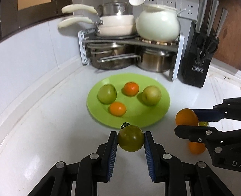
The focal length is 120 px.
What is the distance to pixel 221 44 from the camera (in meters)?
0.324

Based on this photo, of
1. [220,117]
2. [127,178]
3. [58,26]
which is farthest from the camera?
[58,26]

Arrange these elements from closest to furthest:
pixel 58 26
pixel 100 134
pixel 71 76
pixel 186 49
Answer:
pixel 100 134
pixel 58 26
pixel 186 49
pixel 71 76

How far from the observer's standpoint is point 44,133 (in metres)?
0.242

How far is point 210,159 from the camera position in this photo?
0.165 meters

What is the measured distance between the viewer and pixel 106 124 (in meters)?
0.238

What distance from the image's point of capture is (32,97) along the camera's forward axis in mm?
316

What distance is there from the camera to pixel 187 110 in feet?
0.436

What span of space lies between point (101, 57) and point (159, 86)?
0.803 ft

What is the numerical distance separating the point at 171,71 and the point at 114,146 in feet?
1.460

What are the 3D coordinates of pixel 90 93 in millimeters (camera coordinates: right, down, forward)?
(-85, -12, 319)

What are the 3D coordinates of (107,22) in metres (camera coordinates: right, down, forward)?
(-0.051, -0.277, 0.364)

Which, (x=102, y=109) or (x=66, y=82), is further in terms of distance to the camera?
(x=66, y=82)

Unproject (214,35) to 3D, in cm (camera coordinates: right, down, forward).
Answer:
(27.0, -19.4, 22.3)

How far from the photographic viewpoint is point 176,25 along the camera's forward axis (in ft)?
0.932

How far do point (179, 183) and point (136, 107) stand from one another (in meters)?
0.248

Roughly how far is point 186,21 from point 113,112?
505mm

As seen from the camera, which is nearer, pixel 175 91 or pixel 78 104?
pixel 78 104

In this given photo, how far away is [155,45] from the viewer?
1.074 ft

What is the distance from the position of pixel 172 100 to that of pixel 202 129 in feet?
0.744

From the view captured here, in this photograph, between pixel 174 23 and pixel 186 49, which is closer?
pixel 174 23

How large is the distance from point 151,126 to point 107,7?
43.3cm

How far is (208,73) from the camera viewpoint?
0.448 metres
